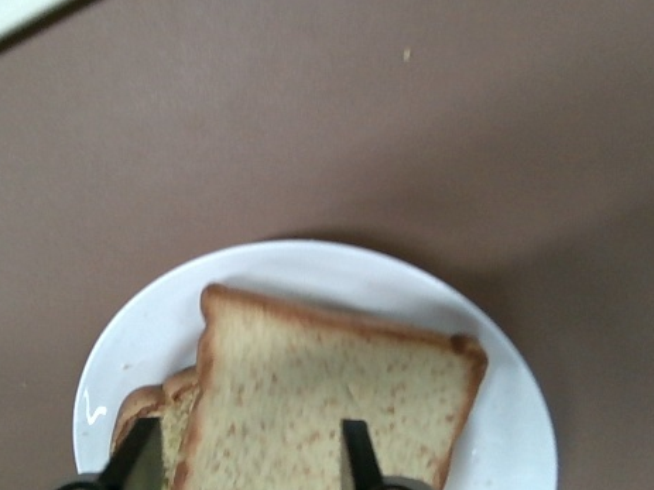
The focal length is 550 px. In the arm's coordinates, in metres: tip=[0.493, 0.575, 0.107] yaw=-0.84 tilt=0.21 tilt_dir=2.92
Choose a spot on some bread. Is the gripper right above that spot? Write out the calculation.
Bread: pixel (288, 369)
Spot straight below the gripper: (287, 363)
Error right in the picture ≈ 0.001 m
Error up in the picture ≈ -0.002 m
Picture right, in the arm's axes = (cos(yaw), sin(yaw)) = (cos(-0.84), sin(-0.84)) = (0.667, -0.745)
Picture up, in the arm's axes = (-sin(yaw), cos(yaw)) = (0.745, 0.667)
Move = error right × picture right + error up × picture up = 0.001 × (0.667, -0.745) + (-0.002) × (0.745, 0.667) = (-0.001, -0.002) m
New position = tip + move = (0.493, 0.575) + (-0.001, -0.002) = (0.492, 0.573) m
Distance to move = √((-0.001)² + (-0.002)²) = 0.002 m
Lined up (within 0.02 m)? 0.002 < 0.02, so yes
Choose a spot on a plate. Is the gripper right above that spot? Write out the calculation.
Plate: pixel (504, 453)
Spot straight below the gripper: (287, 363)
Error right in the picture ≈ 0.093 m
Error up in the picture ≈ -0.049 m
Picture right, in the arm's axes = (cos(yaw), sin(yaw)) = (cos(-0.84), sin(-0.84)) = (0.667, -0.745)
Picture up, in the arm's axes = (-sin(yaw), cos(yaw)) = (0.745, 0.667)
Move = error right × picture right + error up × picture up = 0.093 × (0.667, -0.745) + (-0.049) × (0.745, 0.667) = (0.026, -0.102) m
New position = tip + move = (0.493, 0.575) + (0.026, -0.102) = (0.519, 0.473) m
Distance to move = √(0.026² + (-0.102)²) = 0.105 m
Lined up (within 0.02 m)? 0.105 ≥ 0.02, so no
